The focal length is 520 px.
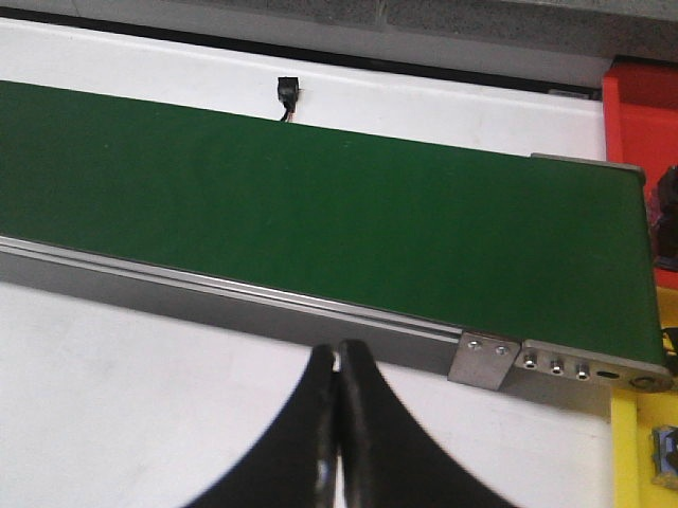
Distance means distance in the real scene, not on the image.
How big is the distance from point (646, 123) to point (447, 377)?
32.8 centimetres

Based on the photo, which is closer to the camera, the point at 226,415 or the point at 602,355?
the point at 602,355

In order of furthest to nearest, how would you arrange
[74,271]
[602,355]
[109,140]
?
[109,140]
[74,271]
[602,355]

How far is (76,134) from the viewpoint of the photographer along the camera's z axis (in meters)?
0.406

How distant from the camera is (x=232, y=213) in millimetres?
354

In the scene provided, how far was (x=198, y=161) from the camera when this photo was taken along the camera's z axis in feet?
1.258

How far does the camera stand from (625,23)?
44.3 cm

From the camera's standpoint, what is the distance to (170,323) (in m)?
0.385

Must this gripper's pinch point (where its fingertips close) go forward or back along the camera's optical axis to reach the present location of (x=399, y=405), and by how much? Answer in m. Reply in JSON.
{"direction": "back", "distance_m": 0.031}

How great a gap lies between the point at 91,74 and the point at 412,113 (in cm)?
34.5

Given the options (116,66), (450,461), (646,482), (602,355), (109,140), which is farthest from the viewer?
(116,66)

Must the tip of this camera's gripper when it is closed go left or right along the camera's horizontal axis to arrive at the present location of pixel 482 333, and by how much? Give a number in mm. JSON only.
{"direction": "right", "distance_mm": 81}

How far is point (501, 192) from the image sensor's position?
0.359 m

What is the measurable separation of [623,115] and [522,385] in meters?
0.301

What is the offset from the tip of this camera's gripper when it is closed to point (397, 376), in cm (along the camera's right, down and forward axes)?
(3.9, 6.0, 23.9)

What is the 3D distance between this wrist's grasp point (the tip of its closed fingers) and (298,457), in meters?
0.046

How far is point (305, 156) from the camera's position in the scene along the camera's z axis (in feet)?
1.258

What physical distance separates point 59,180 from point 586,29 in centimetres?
44.5

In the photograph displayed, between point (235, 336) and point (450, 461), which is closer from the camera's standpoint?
point (450, 461)

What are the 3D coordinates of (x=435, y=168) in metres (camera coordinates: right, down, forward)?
(0.072, -0.052, 0.373)

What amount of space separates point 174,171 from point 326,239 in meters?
0.127

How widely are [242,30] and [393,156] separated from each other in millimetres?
291

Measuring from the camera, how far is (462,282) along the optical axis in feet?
1.042

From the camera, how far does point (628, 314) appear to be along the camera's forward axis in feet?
0.989

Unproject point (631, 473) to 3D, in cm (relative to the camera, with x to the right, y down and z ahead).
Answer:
(16.3, 12.7, 28.8)

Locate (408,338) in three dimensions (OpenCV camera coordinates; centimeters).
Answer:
(4.4, 5.9, 31.9)

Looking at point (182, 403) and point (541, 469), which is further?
point (182, 403)
